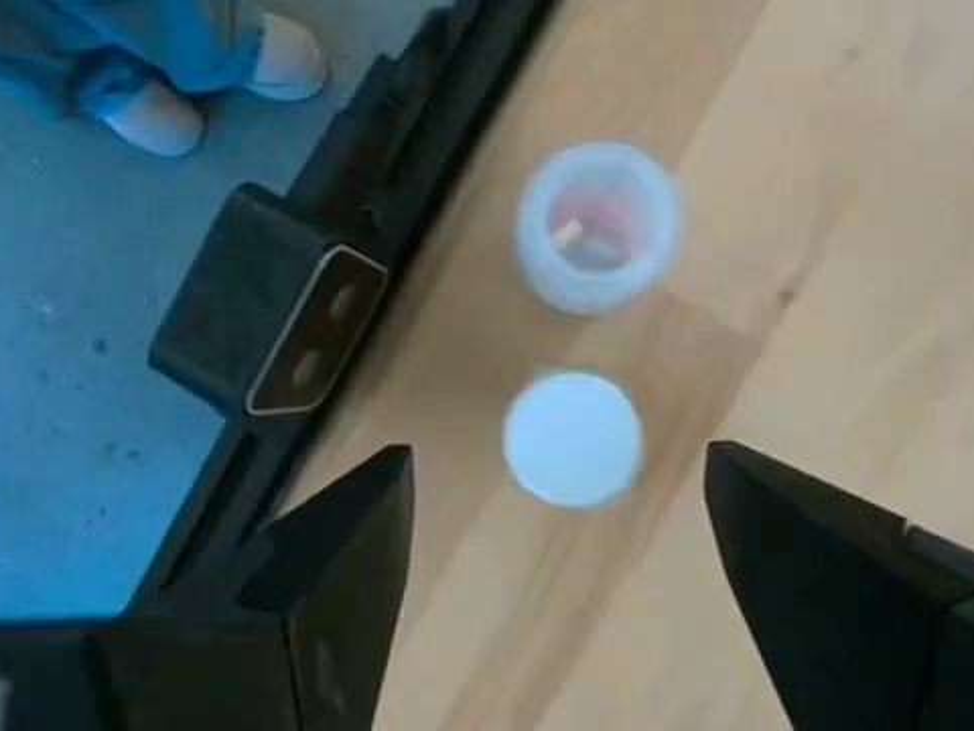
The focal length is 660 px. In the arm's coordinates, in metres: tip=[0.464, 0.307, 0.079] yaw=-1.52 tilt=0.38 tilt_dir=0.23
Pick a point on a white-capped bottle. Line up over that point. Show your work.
White-capped bottle: pixel (571, 435)
Spot straight below the gripper: (554, 457)
Offset right in the picture ≈ 0.003 m
Offset up in the picture ≈ 0.004 m
Picture right, in the arm's axes = (cos(yaw), sin(yaw)) = (cos(-1.52), sin(-1.52)) = (0.051, -0.999)
Picture up, in the arm's axes = (-sin(yaw), cos(yaw)) = (0.999, 0.051)
Move = offset right · picture right + offset up · picture up = 0.003 · (0.051, -0.999) + 0.004 · (0.999, 0.051) = (0.004, -0.003) m
Goal = tip + move = (0.464, 0.307) + (0.004, -0.003) = (0.468, 0.304) m
Distance to move = √(0.004² + (-0.003)²) = 0.005 m
Lined up before moving (within 0.02 m)? 0.005 < 0.02, so yes
